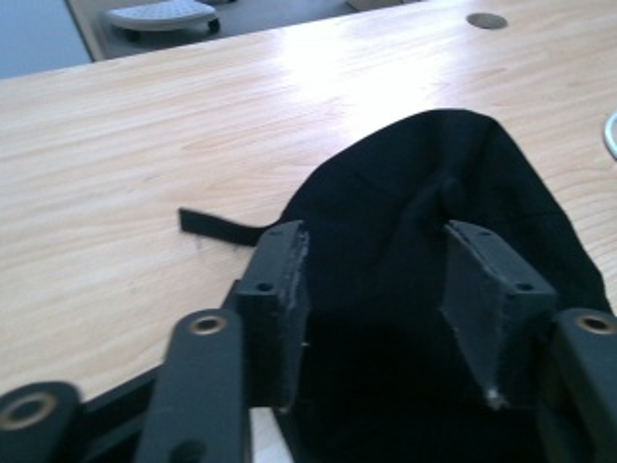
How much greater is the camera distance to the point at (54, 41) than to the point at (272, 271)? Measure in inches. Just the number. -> 41.7
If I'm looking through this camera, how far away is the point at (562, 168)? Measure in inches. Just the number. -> 12.2
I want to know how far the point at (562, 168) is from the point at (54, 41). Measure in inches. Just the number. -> 50.5
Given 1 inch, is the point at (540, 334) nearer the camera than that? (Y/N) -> N
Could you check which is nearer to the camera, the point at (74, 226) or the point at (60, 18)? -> point at (74, 226)
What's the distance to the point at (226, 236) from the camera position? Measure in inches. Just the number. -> 10.7
